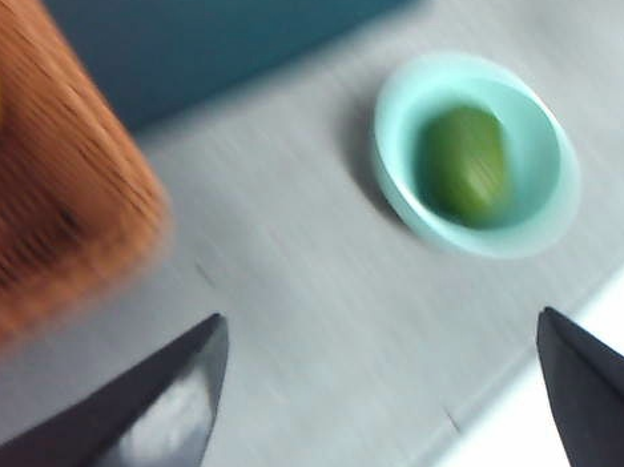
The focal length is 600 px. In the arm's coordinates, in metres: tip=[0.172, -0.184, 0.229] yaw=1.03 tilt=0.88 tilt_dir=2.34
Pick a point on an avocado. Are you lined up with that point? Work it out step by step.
Avocado: at (467, 164)
Spot straight below the gripper: (262, 431)
Gap right in the picture ≈ 0.103 m
Gap up in the picture ≈ 0.145 m
Picture right, in the arm's axes = (cos(yaw), sin(yaw)) = (cos(1.03), sin(1.03)) = (0.515, 0.857)
Picture up, in the arm's axes = (-sin(yaw), cos(yaw)) = (-0.857, 0.515)
Move = gap right * picture right + gap up * picture up = 0.103 * (0.515, 0.857) + 0.145 * (-0.857, 0.515) = (-0.071, 0.163) m
Target = tip + move = (0.172, -0.184) + (-0.071, 0.163) = (0.101, -0.021) m
Distance to move = sqrt((-0.071)^2 + 0.163^2) = 0.178 m
Lined up (within 0.02 m)? 0.178 >= 0.02, so no
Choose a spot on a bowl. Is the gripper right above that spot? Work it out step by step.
Bowl: at (543, 140)
Spot straight below the gripper: (262, 431)
Gap right in the picture ≈ 0.156 m
Gap up in the picture ≈ 0.169 m
Picture right, in the arm's axes = (cos(yaw), sin(yaw)) = (cos(1.03), sin(1.03)) = (0.515, 0.857)
Picture up, in the arm's axes = (-sin(yaw), cos(yaw)) = (-0.857, 0.515)
Move = gap right * picture right + gap up * picture up = 0.156 * (0.515, 0.857) + 0.169 * (-0.857, 0.515) = (-0.064, 0.221) m
Target = tip + move = (0.172, -0.184) + (-0.064, 0.221) = (0.108, 0.037) m
Distance to move = sqrt((-0.064)^2 + 0.221^2) = 0.230 m
Lined up (within 0.02 m)? 0.230 >= 0.02, so no
